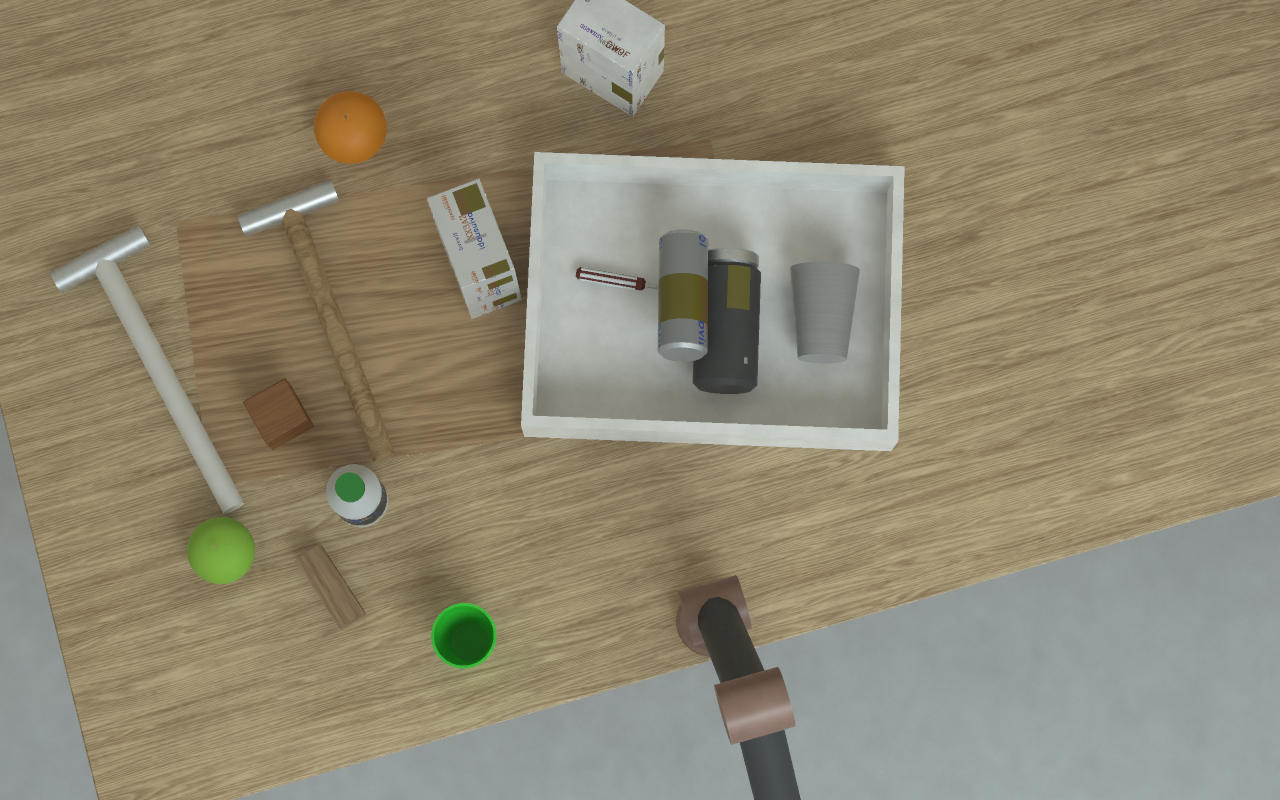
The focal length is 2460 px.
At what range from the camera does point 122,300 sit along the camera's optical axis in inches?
105.63

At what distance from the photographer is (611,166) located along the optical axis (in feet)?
8.725

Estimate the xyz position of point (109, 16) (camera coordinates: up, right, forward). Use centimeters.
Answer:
(43.1, -59.6, 276.4)

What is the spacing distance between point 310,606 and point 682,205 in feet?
1.965

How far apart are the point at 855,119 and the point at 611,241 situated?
30.6 centimetres

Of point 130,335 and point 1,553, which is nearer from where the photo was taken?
point 130,335

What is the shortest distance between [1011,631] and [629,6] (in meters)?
1.171

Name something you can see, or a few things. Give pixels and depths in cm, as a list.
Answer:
- hammer (150, 352): 267.3 cm
- bottle (357, 495): 255.4 cm

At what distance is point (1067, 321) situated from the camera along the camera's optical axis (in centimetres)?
270.4

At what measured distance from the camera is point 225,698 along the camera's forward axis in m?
2.636

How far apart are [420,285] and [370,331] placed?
7.5 cm

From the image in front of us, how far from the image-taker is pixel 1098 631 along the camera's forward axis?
3.348 meters

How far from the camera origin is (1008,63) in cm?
275.3

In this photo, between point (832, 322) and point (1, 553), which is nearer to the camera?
point (832, 322)

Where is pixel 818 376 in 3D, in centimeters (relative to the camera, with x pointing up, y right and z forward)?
(2.6, 19.5, 268.9)

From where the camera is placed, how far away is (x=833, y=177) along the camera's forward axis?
2.667 m

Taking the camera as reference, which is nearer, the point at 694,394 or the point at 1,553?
the point at 694,394

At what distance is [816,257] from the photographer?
2.711 meters
